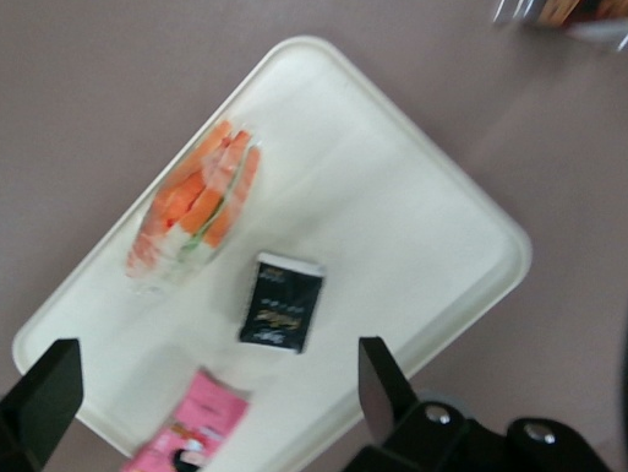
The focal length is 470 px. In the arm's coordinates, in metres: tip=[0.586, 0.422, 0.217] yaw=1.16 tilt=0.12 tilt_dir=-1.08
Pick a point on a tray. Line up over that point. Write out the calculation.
Tray: pixel (396, 216)
Where the gripper would land: (263, 185)
Offset right in the picture ~ 0.104 m
Offset up in the picture ~ -0.026 m
Picture right, in the arm's axes = (cos(yaw), sin(yaw)) = (cos(1.16), sin(1.16)) = (0.399, 0.917)
Picture up, in the arm's axes = (-sin(yaw), cos(yaw)) = (-0.917, 0.399)
Move = offset right * picture right + offset up * picture up = 0.104 * (0.399, 0.917) + (-0.026) * (-0.917, 0.399) = (0.065, 0.085) m
Goal = tip + move = (0.586, 0.422) + (0.065, 0.085) = (0.651, 0.507) m
Distance to move = sqrt(0.065**2 + 0.085**2) = 0.107 m
Lined up before the move (within 0.02 m)? 0.107 >= 0.02, so no
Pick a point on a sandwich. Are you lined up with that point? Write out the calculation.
Sandwich: pixel (195, 210)
Where the gripper would land: (263, 185)
Offset right in the picture ~ -0.036 m
Offset up in the picture ~ 0.007 m (measured in the arm's xy plane; from this camera angle, the point appears below the landing spot)
Picture right, in the arm's axes = (cos(yaw), sin(yaw)) = (cos(1.16), sin(1.16)) = (0.399, 0.917)
Picture up, in the arm's axes = (-sin(yaw), cos(yaw)) = (-0.917, 0.399)
Move = offset right * picture right + offset up * picture up = -0.036 * (0.399, 0.917) + 0.007 * (-0.917, 0.399) = (-0.021, -0.030) m
Goal = tip + move = (0.586, 0.422) + (-0.021, -0.030) = (0.565, 0.392) m
Distance to move = sqrt((-0.021)**2 + (-0.030)**2) = 0.037 m
Lined up (within 0.02 m)? 0.037 >= 0.02, so no
